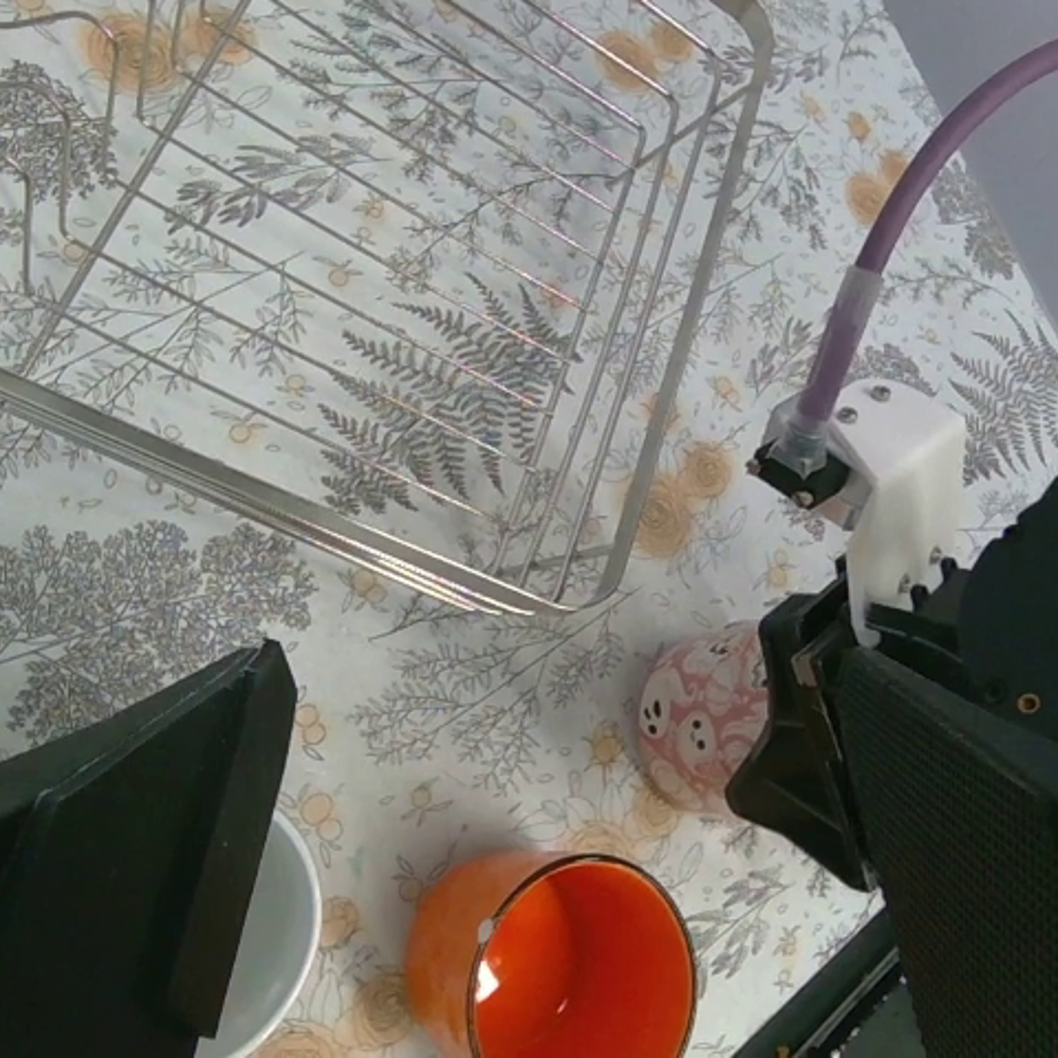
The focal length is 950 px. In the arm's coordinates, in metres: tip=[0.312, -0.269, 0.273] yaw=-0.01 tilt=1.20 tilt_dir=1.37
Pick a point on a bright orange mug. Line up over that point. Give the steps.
Bright orange mug: at (552, 968)
Where the gripper would land: (271, 749)
Offset right in the image ≈ 0.119 m
Offset up in the image ≈ -0.086 m
Image right, in the arm's axes = (cos(yaw), sin(yaw)) = (cos(-0.01), sin(-0.01)) = (1.000, -0.010)
Image up, in the arm's axes = (-sin(yaw), cos(yaw)) = (0.010, 1.000)
Move = offset right × image right + offset up × image up = 0.119 × (1.000, -0.010) + (-0.086) × (0.010, 1.000) = (0.118, -0.087) m
New position = tip + move = (0.312, -0.269) + (0.118, -0.087) = (0.430, -0.356) m
Distance to move = √(0.118² + (-0.087)²) = 0.147 m
Lined up already (within 0.02 m)? 0.147 ≥ 0.02, so no
